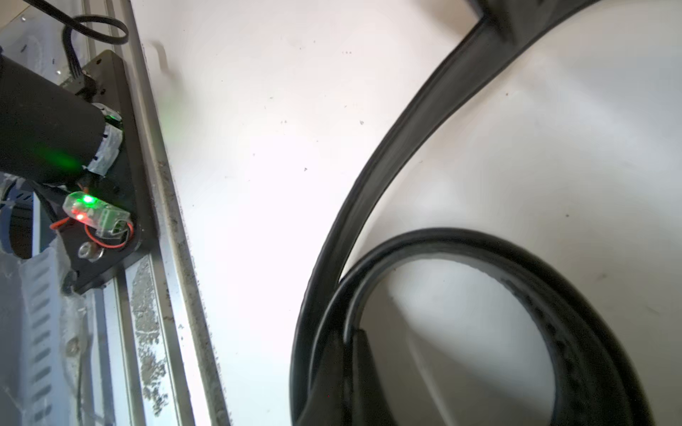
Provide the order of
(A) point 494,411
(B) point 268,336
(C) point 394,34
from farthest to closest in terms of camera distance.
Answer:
(C) point 394,34
(B) point 268,336
(A) point 494,411

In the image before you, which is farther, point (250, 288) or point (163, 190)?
point (163, 190)

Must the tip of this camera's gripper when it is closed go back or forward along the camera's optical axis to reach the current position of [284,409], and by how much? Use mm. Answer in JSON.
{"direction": "forward", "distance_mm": 23}

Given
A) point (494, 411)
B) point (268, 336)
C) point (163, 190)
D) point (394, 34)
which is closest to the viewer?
point (494, 411)

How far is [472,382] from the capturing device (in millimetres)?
104

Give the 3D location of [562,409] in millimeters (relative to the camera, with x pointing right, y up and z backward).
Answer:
(85, -72, -93)

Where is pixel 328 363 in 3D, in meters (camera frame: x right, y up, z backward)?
(-0.004, -0.045, -0.075)

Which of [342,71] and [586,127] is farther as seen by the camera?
[342,71]

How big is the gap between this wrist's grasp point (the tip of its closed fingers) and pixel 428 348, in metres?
0.043

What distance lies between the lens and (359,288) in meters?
0.113

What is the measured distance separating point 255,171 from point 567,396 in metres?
0.184

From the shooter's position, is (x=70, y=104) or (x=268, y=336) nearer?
(x=268, y=336)

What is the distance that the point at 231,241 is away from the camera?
0.151 meters

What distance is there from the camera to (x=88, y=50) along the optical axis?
27.1 centimetres

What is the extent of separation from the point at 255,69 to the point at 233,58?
0.090ft

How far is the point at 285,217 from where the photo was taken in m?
0.145

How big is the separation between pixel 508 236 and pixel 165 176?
0.235 metres

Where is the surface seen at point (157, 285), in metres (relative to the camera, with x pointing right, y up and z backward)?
(-0.123, -0.046, -0.159)

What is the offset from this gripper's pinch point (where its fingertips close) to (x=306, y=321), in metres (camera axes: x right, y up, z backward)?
(-0.018, 0.001, -0.019)

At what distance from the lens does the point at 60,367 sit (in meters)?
0.157

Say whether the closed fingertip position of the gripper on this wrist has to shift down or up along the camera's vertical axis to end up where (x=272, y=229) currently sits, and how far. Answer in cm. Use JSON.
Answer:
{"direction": "up", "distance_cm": 4.0}

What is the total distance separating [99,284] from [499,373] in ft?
0.811

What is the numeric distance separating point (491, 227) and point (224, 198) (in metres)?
0.159

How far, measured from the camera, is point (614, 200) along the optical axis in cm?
10.8

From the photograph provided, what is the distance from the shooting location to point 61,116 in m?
0.162

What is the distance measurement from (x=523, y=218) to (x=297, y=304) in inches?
4.74

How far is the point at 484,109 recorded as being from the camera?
0.434 feet
